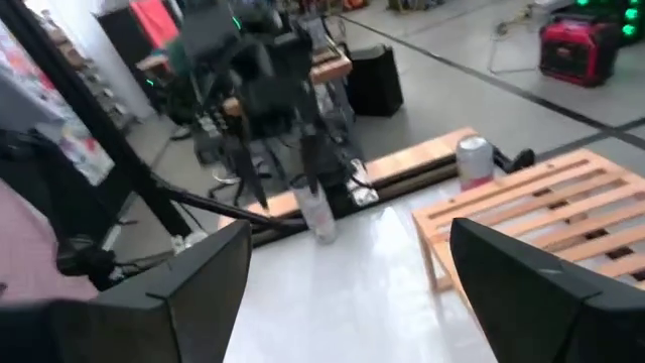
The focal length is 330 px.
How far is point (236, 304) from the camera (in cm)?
9.2
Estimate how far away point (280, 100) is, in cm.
39.8
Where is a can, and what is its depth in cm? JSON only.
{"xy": [476, 165], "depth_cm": 57.3}
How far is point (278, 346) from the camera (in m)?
0.572
